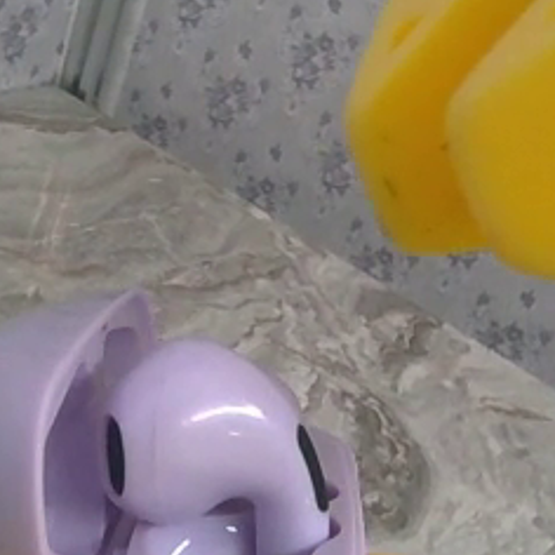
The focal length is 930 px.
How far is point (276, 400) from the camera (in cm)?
7.9
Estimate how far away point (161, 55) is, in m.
0.800
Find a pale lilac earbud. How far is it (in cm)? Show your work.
Pixel: (208, 433)
Endpoints: (114, 394), (328, 517)
Span in the image = √((328 - 114)² + (517 - 394)²) = 247 px
True span ≈ 2.1 cm
Depth = focal length · true span / span in the image = 930 · 2.1 / 247 = 7.9 cm
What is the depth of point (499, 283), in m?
0.698
